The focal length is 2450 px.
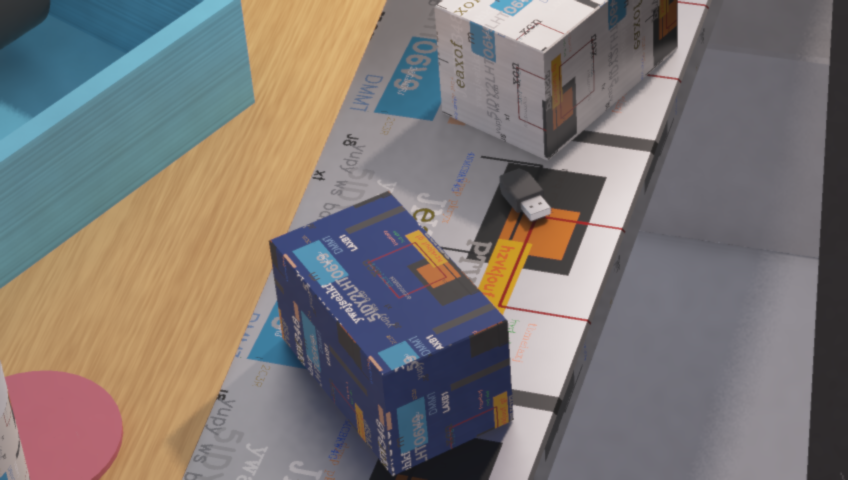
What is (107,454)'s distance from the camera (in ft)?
3.918

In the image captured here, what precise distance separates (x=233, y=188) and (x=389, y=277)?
0.192 m

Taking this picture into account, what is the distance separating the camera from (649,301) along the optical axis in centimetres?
244.8

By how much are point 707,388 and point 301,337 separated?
117.9 centimetres

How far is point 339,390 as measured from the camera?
1.201 metres

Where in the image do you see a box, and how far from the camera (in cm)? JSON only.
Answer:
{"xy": [393, 331], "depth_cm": 115.5}

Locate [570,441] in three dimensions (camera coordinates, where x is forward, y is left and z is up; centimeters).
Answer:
(231.0, -13.8, -19.0)

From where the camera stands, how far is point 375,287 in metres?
1.179

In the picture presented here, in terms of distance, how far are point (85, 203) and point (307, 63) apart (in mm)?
177

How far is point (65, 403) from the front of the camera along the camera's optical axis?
122.3 centimetres

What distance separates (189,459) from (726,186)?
133.4 centimetres

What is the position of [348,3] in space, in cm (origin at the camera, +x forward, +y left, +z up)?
(147.2, 4.5, 14.2)

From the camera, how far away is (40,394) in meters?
1.229

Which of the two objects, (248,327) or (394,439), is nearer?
(394,439)

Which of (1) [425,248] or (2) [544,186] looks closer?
(1) [425,248]

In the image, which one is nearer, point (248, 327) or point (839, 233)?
point (839, 233)

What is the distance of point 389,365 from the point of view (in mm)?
1138

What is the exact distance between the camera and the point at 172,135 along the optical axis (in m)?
1.358
